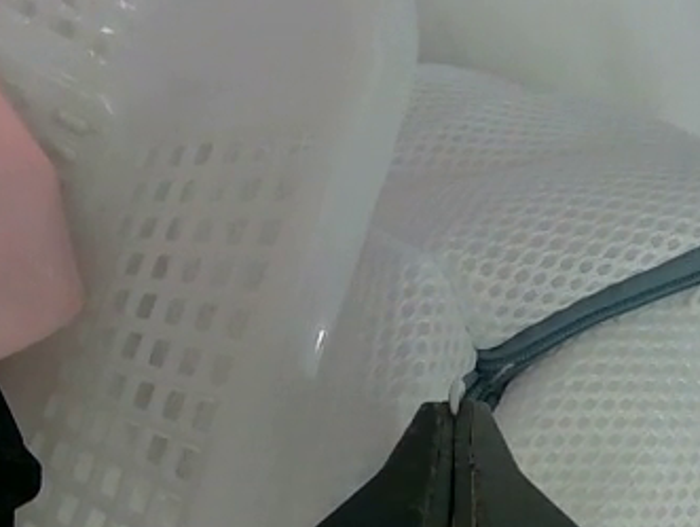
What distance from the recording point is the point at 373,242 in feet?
0.599

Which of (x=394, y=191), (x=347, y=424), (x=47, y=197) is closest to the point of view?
(x=347, y=424)

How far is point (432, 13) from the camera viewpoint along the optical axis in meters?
0.312

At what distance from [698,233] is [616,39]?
7.98 inches

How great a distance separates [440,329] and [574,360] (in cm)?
3.1

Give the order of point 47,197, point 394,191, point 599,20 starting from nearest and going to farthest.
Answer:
point 394,191 → point 47,197 → point 599,20

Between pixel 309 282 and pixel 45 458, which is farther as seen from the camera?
pixel 45 458

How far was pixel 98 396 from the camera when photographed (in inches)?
8.23

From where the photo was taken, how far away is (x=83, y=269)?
0.240m

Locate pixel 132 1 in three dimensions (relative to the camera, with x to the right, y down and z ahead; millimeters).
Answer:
(-53, -65, 216)

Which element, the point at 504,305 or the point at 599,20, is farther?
the point at 599,20

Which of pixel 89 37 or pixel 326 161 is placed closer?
pixel 326 161

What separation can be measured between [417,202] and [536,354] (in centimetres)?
4.6

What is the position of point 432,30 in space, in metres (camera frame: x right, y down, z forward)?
(0.031, -0.086, 0.312)

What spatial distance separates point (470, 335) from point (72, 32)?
136mm

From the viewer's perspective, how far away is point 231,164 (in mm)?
208

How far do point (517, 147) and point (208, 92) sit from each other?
8.2cm

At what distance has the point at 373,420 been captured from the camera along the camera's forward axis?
0.167 m

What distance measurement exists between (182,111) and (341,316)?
3.55 inches

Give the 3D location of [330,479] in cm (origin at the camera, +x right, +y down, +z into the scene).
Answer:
(-0.4, 4.4, 16.7)

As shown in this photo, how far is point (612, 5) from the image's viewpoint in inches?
13.90

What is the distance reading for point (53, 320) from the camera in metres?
0.208

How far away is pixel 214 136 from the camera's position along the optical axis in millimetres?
220
